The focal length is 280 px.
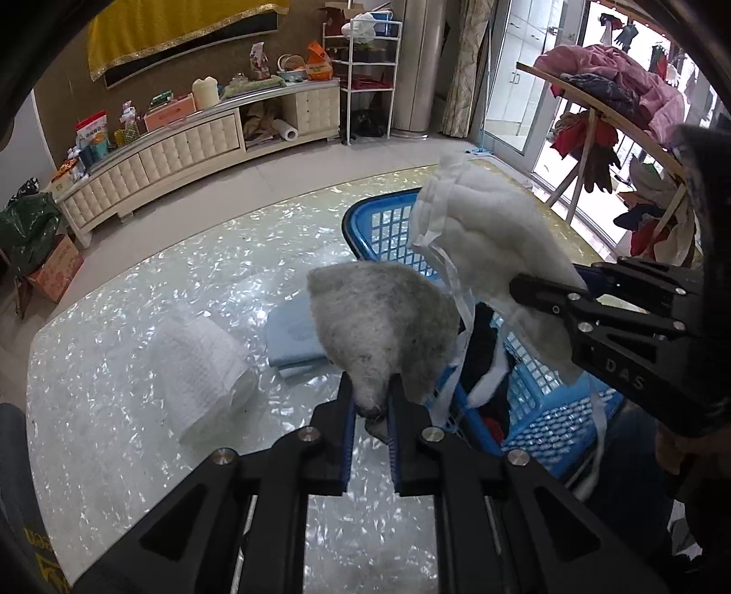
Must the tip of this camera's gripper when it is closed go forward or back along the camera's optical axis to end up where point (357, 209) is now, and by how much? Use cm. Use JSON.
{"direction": "forward", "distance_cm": 9.6}

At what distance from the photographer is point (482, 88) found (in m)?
1.369

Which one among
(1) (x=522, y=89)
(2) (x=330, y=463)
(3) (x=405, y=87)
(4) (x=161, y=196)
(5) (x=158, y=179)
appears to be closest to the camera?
(2) (x=330, y=463)

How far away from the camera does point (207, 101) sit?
897mm

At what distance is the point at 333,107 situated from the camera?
1305 mm

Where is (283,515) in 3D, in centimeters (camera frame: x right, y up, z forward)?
(-1.8, -4.5, 4.6)

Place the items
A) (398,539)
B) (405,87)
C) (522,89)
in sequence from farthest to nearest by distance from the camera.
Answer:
(522,89), (405,87), (398,539)

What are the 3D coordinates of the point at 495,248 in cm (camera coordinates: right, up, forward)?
(7.1, 3.2, 14.5)

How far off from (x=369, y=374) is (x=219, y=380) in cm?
18.5

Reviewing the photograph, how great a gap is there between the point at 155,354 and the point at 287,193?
1090mm

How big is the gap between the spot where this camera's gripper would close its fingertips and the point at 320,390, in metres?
0.158

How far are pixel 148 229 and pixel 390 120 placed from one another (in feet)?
5.008

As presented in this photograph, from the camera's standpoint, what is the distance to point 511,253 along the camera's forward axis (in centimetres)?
14.1

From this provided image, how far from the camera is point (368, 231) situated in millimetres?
248

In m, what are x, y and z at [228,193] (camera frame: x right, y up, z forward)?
(-0.682, 0.548, 1.158)

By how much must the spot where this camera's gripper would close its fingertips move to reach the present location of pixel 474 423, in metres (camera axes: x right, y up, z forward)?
(0.057, -0.029, 0.003)

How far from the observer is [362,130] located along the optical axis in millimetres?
1513

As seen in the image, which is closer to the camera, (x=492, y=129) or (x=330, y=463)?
(x=330, y=463)

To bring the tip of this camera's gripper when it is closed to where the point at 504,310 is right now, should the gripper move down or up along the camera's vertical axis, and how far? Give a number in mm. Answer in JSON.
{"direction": "up", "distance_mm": 32}

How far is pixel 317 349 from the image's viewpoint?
11.09 inches

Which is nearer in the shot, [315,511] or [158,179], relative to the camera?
[315,511]

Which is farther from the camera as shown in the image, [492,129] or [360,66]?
[492,129]

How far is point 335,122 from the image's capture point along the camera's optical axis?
4.564 ft

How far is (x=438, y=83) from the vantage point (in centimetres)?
141.4

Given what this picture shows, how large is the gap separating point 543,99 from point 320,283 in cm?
191.4

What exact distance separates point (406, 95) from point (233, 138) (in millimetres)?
1075

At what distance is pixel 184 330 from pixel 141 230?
126.9 cm
